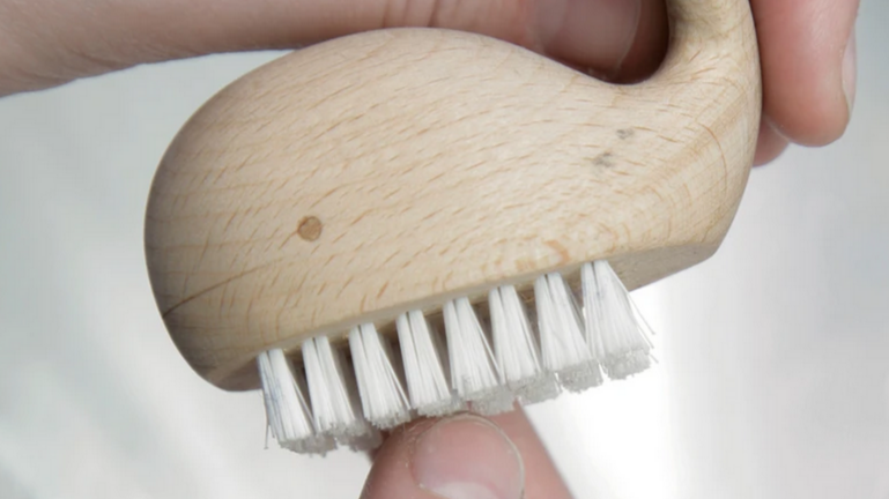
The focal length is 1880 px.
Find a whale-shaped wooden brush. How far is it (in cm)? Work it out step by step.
Position in the image: (457, 198)
Opposite edges: (179, 345), (754, 35)
Apparent size = sqrt((754 - 179)^2 + (345 - 35)^2) = 653 px
True size: about 7.3 cm
Distance = focal length * true size / apparent size = 1880 * 7.3 / 653 = 21.0 cm
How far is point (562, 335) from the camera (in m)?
0.212
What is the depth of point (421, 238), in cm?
20.3
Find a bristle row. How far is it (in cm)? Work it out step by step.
Position in the image: (454, 363)
Opposite edges: (268, 406), (642, 320)
Apparent size = sqrt((642 - 268)^2 + (406 - 320)^2) = 384 px
True size: about 4.3 cm
Distance = focal length * true size / apparent size = 1880 * 4.3 / 384 = 21.1 cm
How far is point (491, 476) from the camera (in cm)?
21.8
